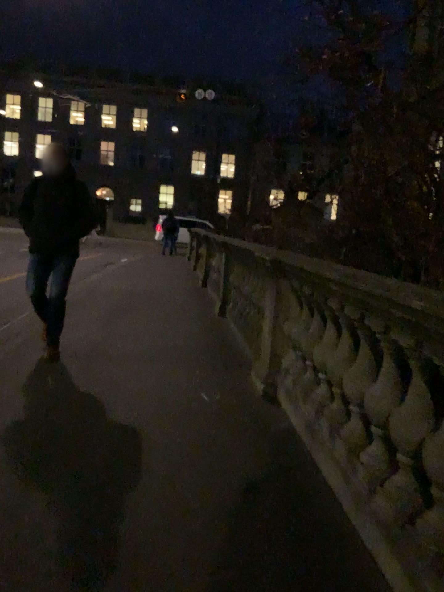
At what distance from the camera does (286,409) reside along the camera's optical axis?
3.26 m

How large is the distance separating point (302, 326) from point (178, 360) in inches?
58.8

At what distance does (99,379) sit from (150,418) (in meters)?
0.87

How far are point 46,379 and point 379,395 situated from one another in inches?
103

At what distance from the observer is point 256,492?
237cm

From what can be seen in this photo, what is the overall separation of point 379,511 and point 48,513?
1.38 m

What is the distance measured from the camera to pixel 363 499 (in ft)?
7.04

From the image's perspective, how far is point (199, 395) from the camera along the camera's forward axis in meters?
3.65

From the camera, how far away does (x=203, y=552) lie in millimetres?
1918

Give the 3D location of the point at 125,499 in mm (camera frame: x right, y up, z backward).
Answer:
(-438, -956, -2260)

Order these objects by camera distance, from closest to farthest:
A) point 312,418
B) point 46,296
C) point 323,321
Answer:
point 312,418
point 323,321
point 46,296

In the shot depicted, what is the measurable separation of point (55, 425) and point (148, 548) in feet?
4.26

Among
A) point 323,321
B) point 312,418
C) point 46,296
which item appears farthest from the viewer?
point 46,296

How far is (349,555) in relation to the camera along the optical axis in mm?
1960

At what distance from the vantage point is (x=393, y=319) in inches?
76.3

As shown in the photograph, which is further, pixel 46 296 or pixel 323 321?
pixel 46 296

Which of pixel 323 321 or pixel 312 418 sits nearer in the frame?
pixel 312 418

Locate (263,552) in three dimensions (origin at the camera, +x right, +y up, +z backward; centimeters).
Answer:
(17, -103, -194)

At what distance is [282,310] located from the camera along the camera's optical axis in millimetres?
3867

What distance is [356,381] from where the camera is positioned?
2479 millimetres

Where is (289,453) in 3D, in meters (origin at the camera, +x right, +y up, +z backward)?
(0.38, -0.93, -2.81)

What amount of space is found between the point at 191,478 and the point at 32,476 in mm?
775
